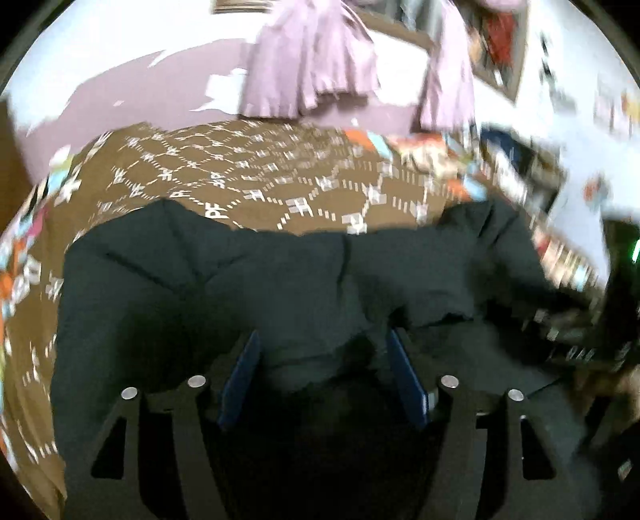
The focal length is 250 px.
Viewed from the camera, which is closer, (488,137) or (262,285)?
(262,285)

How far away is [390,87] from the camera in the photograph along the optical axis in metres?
0.787

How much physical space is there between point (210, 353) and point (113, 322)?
0.068 metres

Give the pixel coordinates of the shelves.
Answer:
[532, 188]

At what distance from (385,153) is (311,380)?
0.701 m

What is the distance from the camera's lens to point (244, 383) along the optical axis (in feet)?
0.280

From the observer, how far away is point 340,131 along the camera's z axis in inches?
26.20

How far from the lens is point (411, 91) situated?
820mm

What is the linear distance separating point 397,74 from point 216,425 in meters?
1.161

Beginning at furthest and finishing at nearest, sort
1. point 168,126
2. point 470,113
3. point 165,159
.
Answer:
point 470,113, point 168,126, point 165,159

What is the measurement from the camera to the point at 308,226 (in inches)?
11.02

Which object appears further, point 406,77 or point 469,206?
point 406,77

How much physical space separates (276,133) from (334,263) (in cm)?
60.1

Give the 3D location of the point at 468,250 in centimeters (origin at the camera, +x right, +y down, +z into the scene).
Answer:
(14.3, -1.9, 20.8)

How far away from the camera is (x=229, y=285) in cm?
14.2

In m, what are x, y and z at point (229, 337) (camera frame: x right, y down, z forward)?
(-0.050, 0.037, 0.123)

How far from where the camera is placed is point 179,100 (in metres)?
0.575

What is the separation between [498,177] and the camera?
2.729ft
